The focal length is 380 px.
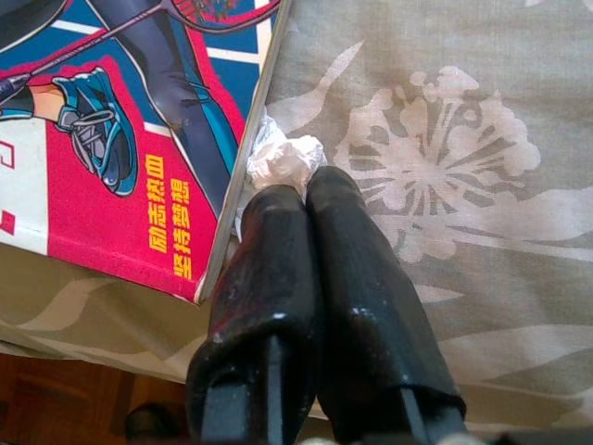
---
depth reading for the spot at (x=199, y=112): 10.8 centimeters
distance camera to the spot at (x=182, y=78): 10.8 centimeters
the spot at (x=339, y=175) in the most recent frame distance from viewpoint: 11.3 centimeters
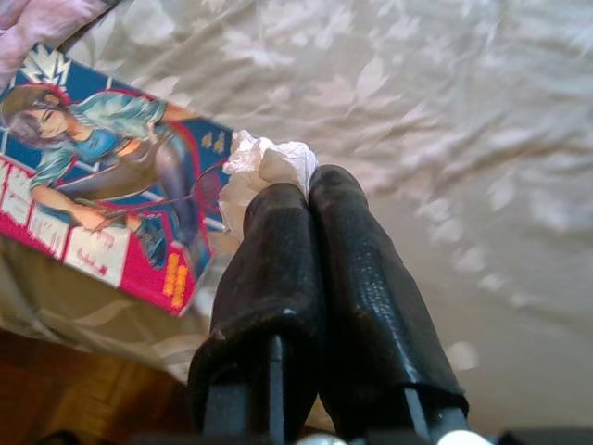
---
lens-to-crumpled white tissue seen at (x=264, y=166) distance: 9.9 centimeters
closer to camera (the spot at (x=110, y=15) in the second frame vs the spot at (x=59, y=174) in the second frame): The spot at (x=59, y=174) in the second frame
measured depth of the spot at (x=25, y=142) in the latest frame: 28.2 centimeters
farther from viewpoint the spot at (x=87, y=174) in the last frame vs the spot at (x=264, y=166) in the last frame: The spot at (x=87, y=174) in the last frame
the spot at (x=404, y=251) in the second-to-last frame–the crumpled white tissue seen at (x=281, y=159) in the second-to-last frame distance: 4.7 centimeters
